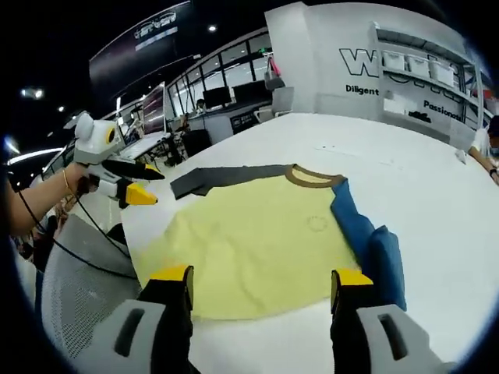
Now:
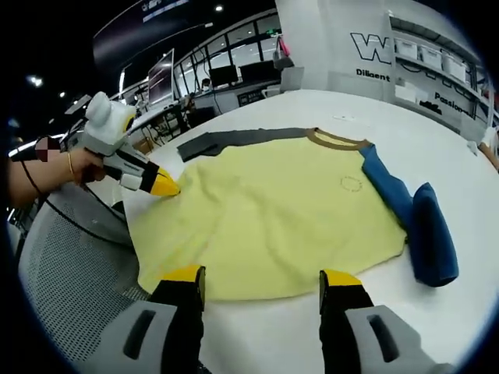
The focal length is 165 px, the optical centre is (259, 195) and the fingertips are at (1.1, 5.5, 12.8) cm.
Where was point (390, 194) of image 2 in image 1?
[352, 233]
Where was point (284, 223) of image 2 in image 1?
[254, 264]
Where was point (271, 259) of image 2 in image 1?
[243, 293]
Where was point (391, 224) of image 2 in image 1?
[349, 262]
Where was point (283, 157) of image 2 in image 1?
[260, 198]
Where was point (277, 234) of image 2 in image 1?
[248, 275]
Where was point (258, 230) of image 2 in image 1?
[233, 270]
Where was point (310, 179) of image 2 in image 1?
[281, 221]
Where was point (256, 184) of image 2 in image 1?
[234, 228]
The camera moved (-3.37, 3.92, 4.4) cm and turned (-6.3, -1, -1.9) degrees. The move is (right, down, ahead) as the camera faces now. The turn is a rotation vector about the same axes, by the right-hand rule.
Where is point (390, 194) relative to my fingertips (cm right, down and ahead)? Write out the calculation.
In image 1: (352, 233)
Lens distortion: too large to triangulate
Depth by eye ≈ 16.5 cm
Right of the camera ≈ 17.1 cm
Down from the camera ≈ -0.1 cm
From the fingertips = (right, down, depth) − fingertips = (17.1, -0.1, 16.5) − (1.1, 5.5, 12.8) = (16.0, -5.6, 3.7) cm
Is that point where the fingertips would close? no
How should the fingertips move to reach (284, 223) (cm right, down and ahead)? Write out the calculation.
In image 1: (254, 264)
Lens distortion: small
Without the rotation = (254, 264) rotated by (6.3, 1, 1.9) degrees = (255, 243)
Shift in x = 255 − 284 = -29 px
Pixels from centre = 255 − 259 = -4 px
Depth = (focal length × move right − pixels from centre × move ahead) ÷ shift = (165 × (-3.37) − (-4) × 4.4) ÷ (-29) = (-556.05 − (-17.6)) ÷ (-29) = -538.45 ÷ (-29) = 18.6 cm
Right of the camera = (x − centre x) × depth ÷ focal length = (284 − 259) × 18.6 ÷ 165 = 2.8 cm
Down from the camera = (y − centre y) × depth ÷ focal length = (223 − 195) × 18.6 ÷ 165 = 3.2 cm
From the fingertips = (right, down, depth) − fingertips = (2.8, 3.2, 18.6) − (1.1, 5.5, 12.8) = (1.7, -2.3, 5.8) cm
Is that point where the fingertips would close? no
